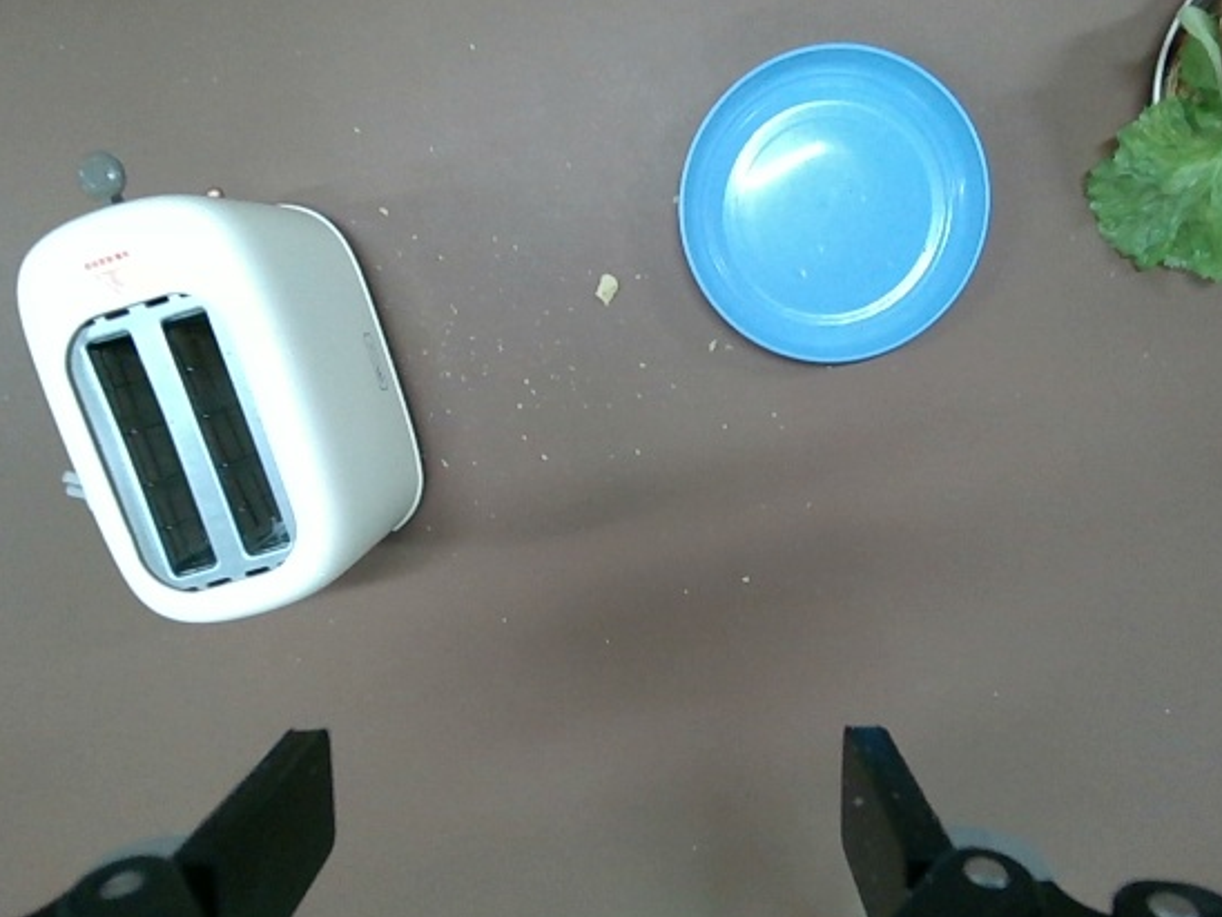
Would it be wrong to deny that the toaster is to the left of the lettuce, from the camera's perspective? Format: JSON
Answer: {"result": "yes"}
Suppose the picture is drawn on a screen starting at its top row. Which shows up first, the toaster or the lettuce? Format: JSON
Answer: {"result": "the lettuce"}
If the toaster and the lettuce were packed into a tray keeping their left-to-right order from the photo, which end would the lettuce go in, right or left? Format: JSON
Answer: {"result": "right"}
